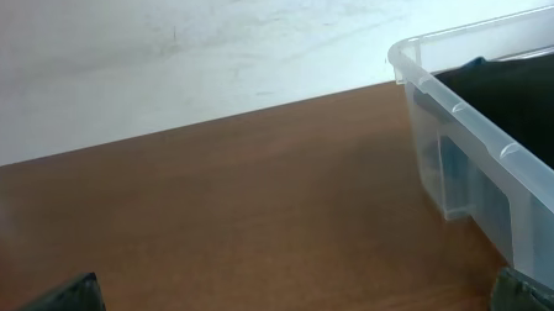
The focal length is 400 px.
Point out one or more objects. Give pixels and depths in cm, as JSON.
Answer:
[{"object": "container", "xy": [484, 143], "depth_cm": 19.5}]

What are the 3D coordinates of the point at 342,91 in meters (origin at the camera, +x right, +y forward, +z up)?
(0.102, 0.620, 0.099)

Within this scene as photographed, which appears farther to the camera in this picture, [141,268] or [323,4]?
[323,4]

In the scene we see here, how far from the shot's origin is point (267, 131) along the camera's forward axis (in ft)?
1.859

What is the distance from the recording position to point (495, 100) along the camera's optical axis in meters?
0.237

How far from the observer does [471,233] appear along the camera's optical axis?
0.315 metres

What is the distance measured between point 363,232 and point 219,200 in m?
0.170

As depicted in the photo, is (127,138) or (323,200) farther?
(127,138)

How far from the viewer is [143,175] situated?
54.0 centimetres

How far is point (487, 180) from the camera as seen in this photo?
0.865ft

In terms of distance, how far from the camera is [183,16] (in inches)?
22.55

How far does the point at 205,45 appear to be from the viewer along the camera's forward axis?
592 millimetres

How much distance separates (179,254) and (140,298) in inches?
2.02

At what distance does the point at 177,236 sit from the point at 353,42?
374 millimetres

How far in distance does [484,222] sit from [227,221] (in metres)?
0.237

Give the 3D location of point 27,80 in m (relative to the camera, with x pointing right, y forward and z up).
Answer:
(-0.376, 0.620, 0.113)

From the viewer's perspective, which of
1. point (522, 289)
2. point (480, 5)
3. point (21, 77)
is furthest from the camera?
point (21, 77)

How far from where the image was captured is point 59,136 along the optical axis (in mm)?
665
